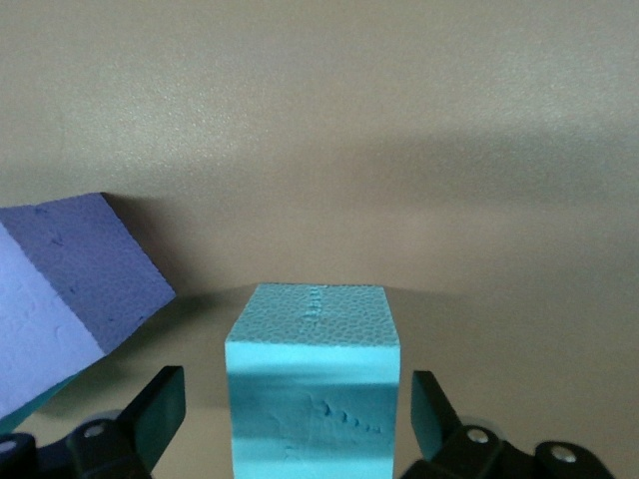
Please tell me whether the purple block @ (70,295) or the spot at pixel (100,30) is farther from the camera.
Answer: spot at pixel (100,30)
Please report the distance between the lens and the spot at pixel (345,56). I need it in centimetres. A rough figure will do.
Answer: 16
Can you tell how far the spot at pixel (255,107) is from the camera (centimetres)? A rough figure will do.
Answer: 16
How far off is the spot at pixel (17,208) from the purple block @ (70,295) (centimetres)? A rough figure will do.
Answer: 4
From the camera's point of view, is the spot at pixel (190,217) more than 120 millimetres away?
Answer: yes
